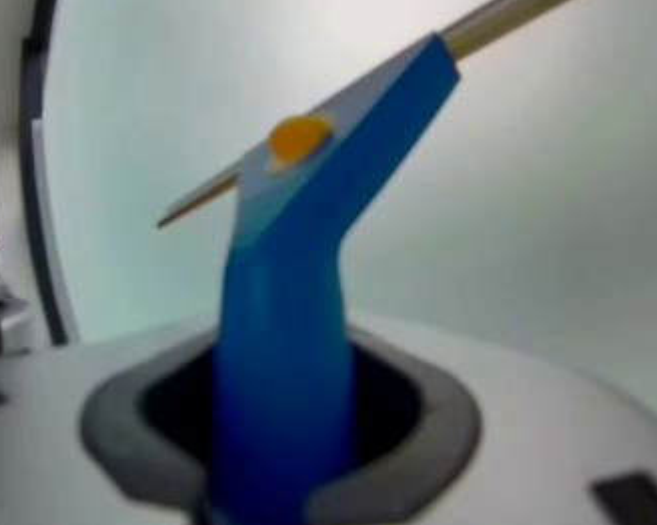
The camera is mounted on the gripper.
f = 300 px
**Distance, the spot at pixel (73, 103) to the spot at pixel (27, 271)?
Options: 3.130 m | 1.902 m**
1.902 m

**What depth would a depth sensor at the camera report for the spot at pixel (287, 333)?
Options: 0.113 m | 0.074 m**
0.074 m

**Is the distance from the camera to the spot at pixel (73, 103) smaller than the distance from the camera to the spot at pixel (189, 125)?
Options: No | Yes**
No

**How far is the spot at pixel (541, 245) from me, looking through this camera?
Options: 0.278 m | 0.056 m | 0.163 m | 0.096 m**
0.096 m

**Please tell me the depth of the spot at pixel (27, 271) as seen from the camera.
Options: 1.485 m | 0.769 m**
1.485 m

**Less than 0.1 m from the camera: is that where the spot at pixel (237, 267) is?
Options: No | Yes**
Yes

